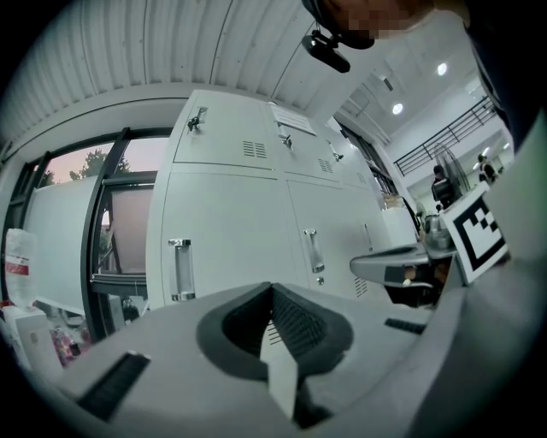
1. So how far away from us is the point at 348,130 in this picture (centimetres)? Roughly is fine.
371
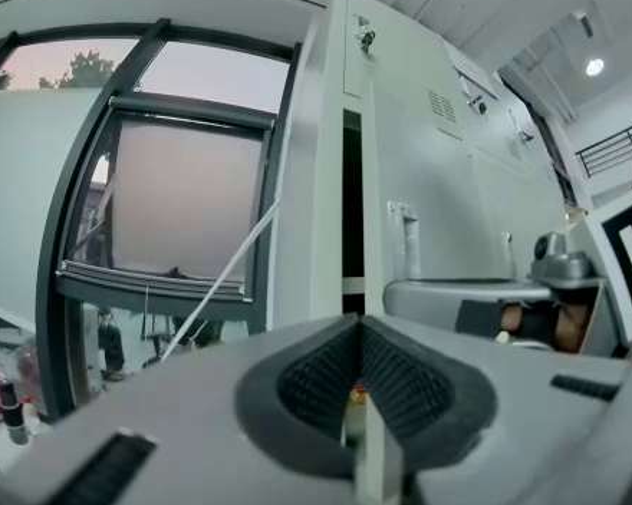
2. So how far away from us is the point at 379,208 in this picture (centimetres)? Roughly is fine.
16
